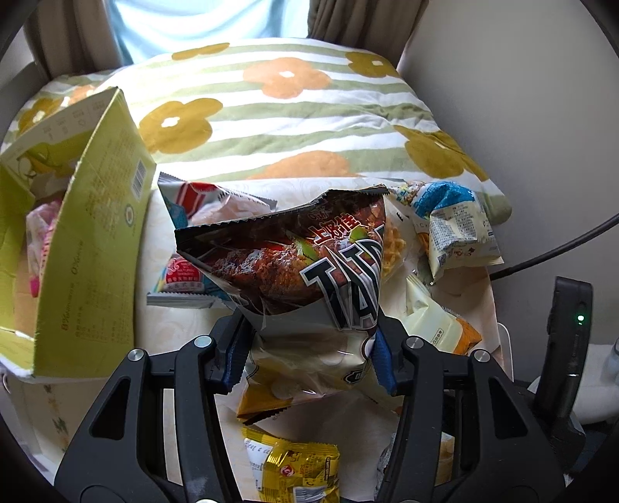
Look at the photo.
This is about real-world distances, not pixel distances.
Prompt: Work out how far the point at (246, 324) is from the point at (154, 204). Use a full sentence.
Response: The point at (246, 324) and the point at (154, 204) are 8.4 inches apart.

Prompt: I want to know how far the point at (315, 438) is from the camera. Use a full sentence.
Response: Relative to the camera, the point at (315, 438) sits at a depth of 5.5 inches.

Prompt: what depth is the flowered pillow seen at (290, 116) at
Use a full sentence.
Response: In this image, the depth of the flowered pillow seen at (290, 116) is roughly 23.2 inches.

Prompt: What's the z-distance of the dark potato chip bag seen at (306, 271) from the camera? Use a full sentence.
Response: The image puts the dark potato chip bag seen at (306, 271) at a depth of 3.2 inches.

Prompt: What's the camera depth reading for the point at (167, 134)? Answer in a sentence.
Response: The distance from the camera to the point at (167, 134) comes out to 19.8 inches.

Prompt: Work out how much farther the point at (154, 204) lies from the camera than the point at (246, 324) does. Use a full sentence.
Response: The front-to-back separation from the point at (246, 324) back to the point at (154, 204) is 5.3 inches.

